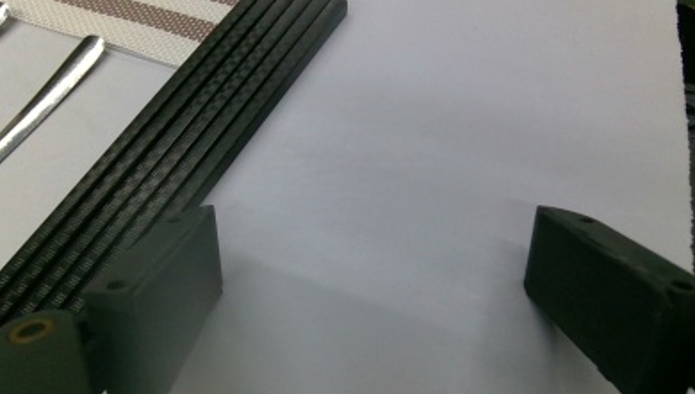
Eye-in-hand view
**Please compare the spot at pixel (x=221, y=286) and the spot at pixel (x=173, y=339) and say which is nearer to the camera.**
The spot at pixel (x=173, y=339)

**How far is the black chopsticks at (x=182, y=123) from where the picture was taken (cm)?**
12.0 cm

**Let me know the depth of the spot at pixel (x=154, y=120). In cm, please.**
12.1 cm

